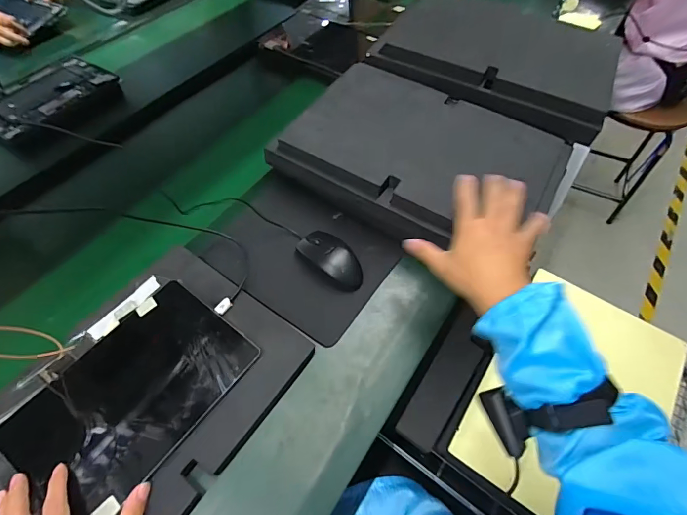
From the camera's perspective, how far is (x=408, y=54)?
720 mm

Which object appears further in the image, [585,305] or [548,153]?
[585,305]

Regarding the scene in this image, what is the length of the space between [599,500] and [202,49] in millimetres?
1337

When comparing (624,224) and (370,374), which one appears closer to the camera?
(370,374)

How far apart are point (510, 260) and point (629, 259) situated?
55.86 inches

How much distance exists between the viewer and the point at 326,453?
457 millimetres

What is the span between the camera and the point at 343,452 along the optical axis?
458 millimetres

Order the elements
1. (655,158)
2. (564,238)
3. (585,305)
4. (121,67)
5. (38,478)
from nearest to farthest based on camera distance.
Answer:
(38,478)
(585,305)
(121,67)
(655,158)
(564,238)

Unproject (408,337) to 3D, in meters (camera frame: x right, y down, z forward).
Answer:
(0.090, 0.112, 0.544)

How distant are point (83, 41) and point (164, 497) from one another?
3.450 feet

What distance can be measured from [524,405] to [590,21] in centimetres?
98.9

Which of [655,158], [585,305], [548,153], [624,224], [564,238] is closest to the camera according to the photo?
[548,153]

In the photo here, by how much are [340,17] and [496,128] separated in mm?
582

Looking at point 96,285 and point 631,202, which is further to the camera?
point 631,202

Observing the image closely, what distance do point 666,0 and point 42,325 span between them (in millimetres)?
1597

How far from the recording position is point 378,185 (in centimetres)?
56.2

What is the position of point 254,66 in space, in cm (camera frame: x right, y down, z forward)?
(-21.2, -45.5, 92.1)

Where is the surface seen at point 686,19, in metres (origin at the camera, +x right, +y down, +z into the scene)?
(0.904, -0.627, 1.055)

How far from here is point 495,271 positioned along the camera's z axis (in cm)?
42.7

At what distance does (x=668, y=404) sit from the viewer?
632 millimetres

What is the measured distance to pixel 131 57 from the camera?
40.63 inches

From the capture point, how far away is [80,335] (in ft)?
1.575

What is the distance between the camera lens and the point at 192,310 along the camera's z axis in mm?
503
